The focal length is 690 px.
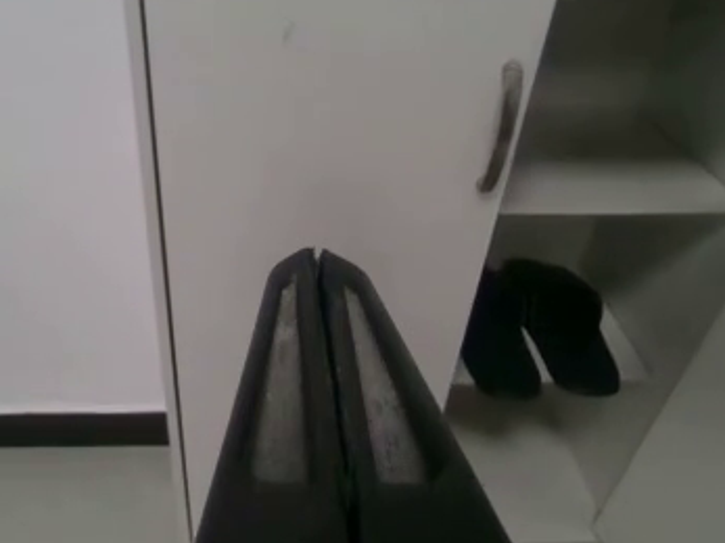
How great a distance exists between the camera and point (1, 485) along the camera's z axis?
862 millimetres

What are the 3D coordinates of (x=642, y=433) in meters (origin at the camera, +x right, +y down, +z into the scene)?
(0.279, 0.165, 0.730)

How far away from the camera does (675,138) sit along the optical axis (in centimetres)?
68.8

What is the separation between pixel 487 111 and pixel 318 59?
0.113m

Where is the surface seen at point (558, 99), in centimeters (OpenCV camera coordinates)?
(19.4, -17.3, 73.3)

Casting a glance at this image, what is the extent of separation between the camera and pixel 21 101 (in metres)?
0.636

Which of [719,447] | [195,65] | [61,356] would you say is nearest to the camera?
[195,65]

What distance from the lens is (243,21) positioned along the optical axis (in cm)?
37.1

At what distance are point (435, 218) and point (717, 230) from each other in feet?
0.960

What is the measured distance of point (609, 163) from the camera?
24.74 inches

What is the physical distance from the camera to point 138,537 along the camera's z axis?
2.758 feet

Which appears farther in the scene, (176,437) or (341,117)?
(176,437)

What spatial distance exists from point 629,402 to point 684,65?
1.094 ft

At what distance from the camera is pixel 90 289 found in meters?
0.781

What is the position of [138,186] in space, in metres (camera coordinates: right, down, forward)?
(-0.240, -0.091, 0.712)

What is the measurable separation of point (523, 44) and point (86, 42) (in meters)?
0.409

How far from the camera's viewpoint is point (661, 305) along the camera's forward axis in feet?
2.321

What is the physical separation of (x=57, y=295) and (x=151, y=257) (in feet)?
1.339

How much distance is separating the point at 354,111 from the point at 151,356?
0.555m

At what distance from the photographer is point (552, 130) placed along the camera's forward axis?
0.678 metres

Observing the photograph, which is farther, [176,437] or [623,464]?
[623,464]

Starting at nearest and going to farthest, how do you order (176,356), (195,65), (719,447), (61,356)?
(195,65) < (176,356) < (719,447) < (61,356)
